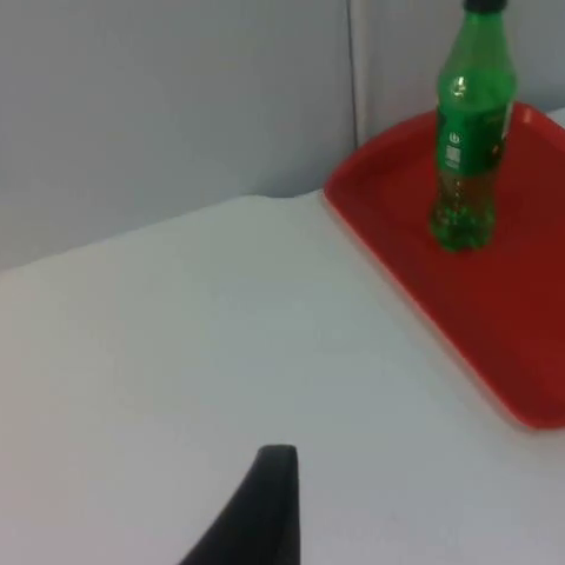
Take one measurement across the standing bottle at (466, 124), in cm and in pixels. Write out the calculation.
True size ≈ 5.6 cm
Opposite edges: (436, 123), (508, 127)
Apparent size = √((508 - 436)² + (127 - 123)²) = 72 px
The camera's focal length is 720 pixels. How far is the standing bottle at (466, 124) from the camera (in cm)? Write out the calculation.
Distance from the camera = focal length × true size / apparent size = 720 × 5.6 / 72 = 56.0 cm
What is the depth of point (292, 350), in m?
0.60
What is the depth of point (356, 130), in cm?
74.7
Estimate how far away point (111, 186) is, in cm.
68.3
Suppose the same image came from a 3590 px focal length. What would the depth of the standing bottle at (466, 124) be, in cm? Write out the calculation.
Distance from the camera = focal length × true size / apparent size = 3590 × 5.6 / 72 = 279.2 cm
